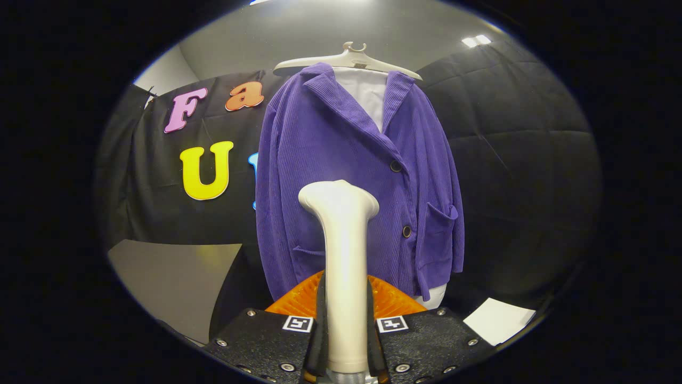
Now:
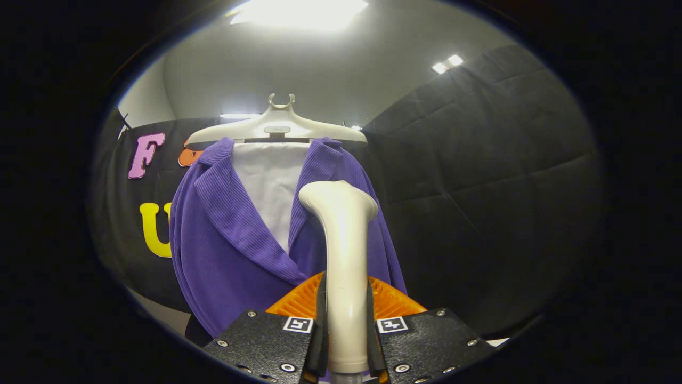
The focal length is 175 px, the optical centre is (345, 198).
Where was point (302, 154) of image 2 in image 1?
[384, 78]
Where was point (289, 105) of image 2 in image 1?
[362, 50]
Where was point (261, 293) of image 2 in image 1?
[362, 166]
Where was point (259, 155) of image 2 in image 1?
[351, 74]
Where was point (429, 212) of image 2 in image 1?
[467, 151]
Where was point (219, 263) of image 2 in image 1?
[325, 140]
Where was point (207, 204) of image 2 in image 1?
[322, 93]
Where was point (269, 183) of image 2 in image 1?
[363, 90]
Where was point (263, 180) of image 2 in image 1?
[357, 88]
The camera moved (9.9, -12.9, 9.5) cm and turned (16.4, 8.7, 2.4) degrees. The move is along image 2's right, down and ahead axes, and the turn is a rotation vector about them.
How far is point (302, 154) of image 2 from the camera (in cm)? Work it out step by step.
Match in image 1: (384, 78)
Lens distortion: too large to triangulate
Estimated depth ≈ 29.0 cm
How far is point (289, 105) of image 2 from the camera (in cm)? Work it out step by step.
Match in image 1: (362, 50)
Lens distortion: too large to triangulate
Estimated depth ≈ 31.9 cm
